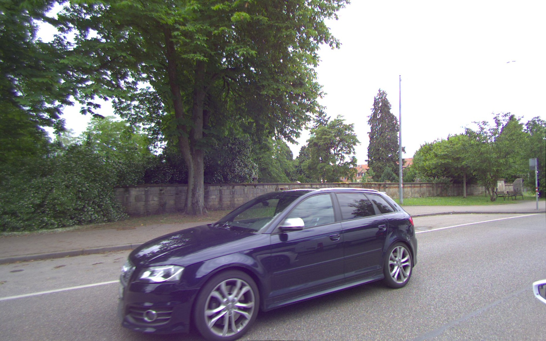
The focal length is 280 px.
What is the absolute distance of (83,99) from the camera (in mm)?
11316

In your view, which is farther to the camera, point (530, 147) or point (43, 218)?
point (530, 147)

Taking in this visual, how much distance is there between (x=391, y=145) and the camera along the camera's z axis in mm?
58166

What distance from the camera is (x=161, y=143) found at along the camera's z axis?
46.8 ft

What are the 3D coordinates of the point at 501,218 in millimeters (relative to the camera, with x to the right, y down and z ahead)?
(9350, 1825, 11569)

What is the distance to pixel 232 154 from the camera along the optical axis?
1529cm

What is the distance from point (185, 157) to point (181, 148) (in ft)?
1.28

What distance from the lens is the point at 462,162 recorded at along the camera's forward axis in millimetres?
21951

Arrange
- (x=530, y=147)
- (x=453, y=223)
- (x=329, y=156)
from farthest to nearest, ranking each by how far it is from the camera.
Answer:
(x=329, y=156)
(x=530, y=147)
(x=453, y=223)

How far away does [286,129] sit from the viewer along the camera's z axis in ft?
50.4

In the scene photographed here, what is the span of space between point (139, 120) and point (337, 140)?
150 feet

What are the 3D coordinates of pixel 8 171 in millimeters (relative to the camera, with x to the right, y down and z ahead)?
(-9392, -42, 9870)

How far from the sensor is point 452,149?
26.4m

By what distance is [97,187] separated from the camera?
34.3 ft

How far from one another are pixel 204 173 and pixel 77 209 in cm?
650

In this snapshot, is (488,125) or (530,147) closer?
(488,125)

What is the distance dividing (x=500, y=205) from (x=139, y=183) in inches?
799

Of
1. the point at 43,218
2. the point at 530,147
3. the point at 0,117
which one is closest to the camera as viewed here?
the point at 43,218

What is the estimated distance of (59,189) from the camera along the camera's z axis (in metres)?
8.93

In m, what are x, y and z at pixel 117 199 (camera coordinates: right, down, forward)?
(-6.98, 1.15, 12.37)

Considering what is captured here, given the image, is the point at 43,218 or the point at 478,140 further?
the point at 478,140

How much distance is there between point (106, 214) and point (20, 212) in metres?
2.46

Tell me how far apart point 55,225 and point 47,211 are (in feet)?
1.72
